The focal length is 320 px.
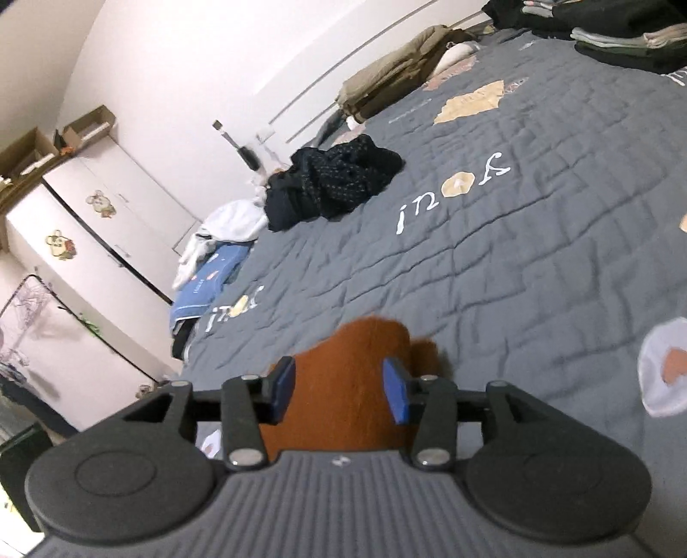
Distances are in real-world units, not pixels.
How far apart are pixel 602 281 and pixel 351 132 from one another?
1.25 meters

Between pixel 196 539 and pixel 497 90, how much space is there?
33.32 inches

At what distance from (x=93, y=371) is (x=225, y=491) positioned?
246.8 cm

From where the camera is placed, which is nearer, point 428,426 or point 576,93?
point 428,426

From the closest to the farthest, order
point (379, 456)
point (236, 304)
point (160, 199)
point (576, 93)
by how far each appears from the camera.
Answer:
point (379, 456) < point (576, 93) < point (236, 304) < point (160, 199)

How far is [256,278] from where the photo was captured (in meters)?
0.78

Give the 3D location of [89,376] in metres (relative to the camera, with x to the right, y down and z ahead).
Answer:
(-1.769, 0.610, 1.687)

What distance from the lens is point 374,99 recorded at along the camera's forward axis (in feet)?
3.85

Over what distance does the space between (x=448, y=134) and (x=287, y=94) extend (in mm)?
1310

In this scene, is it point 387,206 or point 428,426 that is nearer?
point 428,426

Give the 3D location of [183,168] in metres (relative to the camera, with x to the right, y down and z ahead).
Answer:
(-1.182, -0.910, 2.082)

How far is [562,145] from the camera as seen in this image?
317 mm

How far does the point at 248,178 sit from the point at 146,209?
0.85 meters

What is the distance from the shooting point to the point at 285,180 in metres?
0.74

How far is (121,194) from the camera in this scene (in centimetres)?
190.0

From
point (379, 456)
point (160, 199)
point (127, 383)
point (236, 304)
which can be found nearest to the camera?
point (379, 456)

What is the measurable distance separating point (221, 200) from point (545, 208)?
2.33m

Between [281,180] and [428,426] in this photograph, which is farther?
[281,180]

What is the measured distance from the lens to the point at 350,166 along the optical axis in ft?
1.94

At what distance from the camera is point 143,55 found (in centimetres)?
142.1

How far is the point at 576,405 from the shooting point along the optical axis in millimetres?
157

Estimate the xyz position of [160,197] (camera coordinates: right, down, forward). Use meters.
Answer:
(-1.420, -0.730, 2.177)

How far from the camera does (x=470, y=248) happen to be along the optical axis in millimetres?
335
